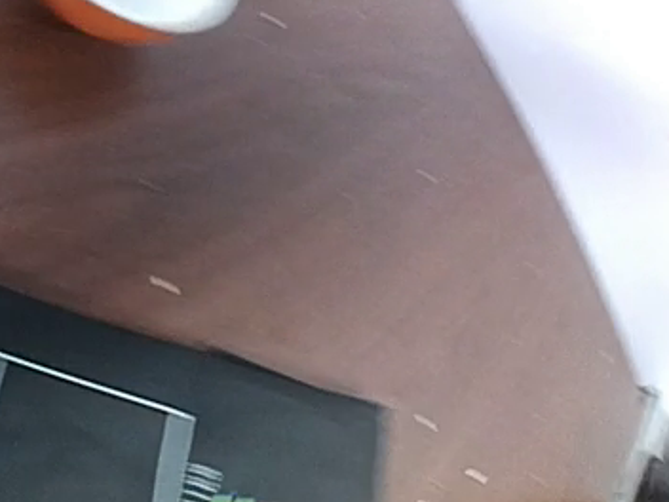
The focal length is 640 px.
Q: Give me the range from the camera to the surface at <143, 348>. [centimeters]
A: Somewhere near 28.0 cm.
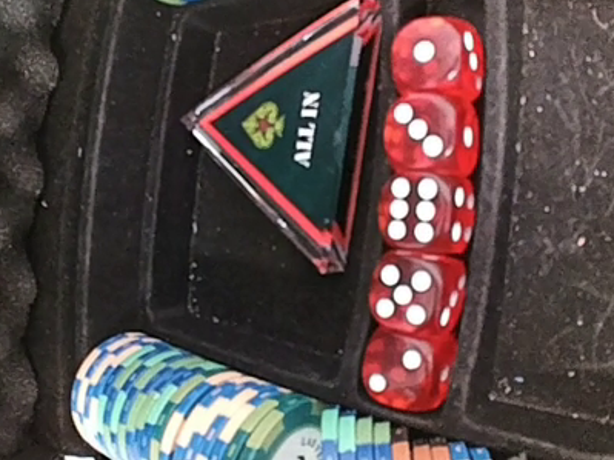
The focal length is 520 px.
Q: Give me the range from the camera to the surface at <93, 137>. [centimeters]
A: Somewhere near 13.8 cm.
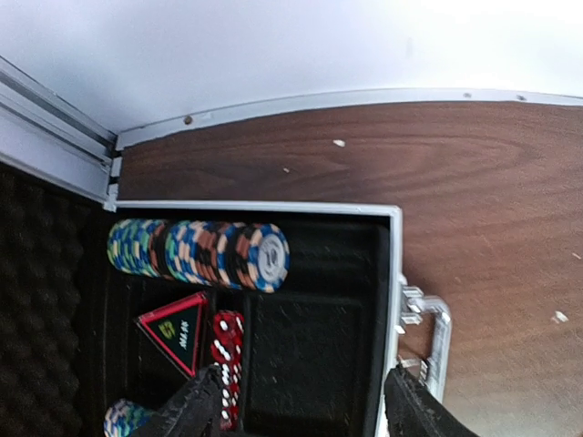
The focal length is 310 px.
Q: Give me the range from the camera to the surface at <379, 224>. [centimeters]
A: Somewhere near 17.0 cm.
